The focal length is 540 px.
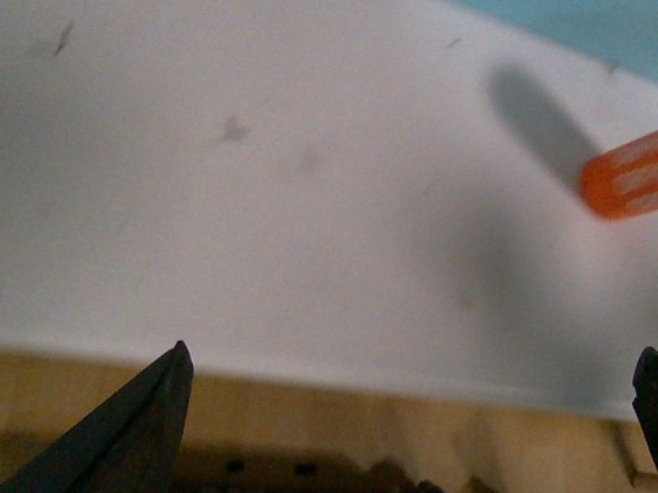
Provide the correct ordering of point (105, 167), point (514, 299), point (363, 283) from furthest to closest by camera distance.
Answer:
point (514, 299), point (363, 283), point (105, 167)

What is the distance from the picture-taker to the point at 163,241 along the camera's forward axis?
0.264 metres

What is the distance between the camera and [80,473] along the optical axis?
6.9 cm

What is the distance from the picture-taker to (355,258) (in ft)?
0.965

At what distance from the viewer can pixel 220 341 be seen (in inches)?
10.32

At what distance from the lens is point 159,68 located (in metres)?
0.285

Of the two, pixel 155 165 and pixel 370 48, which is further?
pixel 370 48

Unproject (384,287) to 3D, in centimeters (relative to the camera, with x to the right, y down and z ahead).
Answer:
(3.0, 2.2, 29.6)

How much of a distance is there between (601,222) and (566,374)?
0.109 m

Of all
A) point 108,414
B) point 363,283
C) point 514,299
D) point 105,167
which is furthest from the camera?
point 514,299

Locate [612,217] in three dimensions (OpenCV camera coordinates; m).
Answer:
(0.189, -0.019, 0.351)

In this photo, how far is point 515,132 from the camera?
351mm

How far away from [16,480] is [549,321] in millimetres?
313

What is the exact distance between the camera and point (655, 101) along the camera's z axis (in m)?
0.398

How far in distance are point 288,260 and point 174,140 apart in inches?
3.30

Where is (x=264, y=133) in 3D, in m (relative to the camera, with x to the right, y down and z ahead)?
(-0.035, -0.061, 0.294)

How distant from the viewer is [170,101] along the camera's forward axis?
11.12 inches

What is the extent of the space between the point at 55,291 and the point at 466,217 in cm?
22.3

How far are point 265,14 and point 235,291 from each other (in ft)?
0.531

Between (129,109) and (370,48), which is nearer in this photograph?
(129,109)

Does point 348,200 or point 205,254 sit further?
point 348,200

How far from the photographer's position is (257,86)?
0.300m

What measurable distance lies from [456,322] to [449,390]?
0.038m
